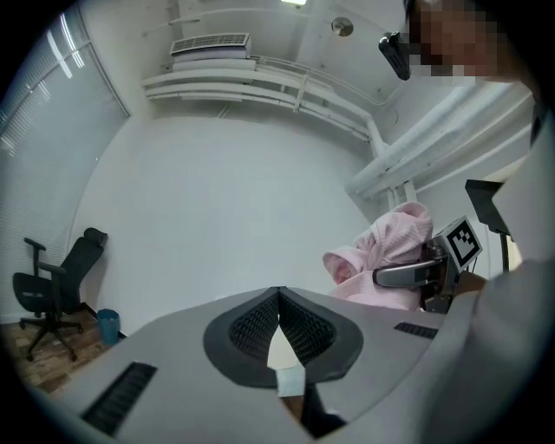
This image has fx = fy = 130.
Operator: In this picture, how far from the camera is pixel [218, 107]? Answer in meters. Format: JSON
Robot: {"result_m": 1.334}
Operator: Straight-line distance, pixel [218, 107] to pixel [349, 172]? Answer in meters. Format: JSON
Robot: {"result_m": 1.897}
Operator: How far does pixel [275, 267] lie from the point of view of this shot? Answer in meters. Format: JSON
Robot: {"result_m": 0.997}
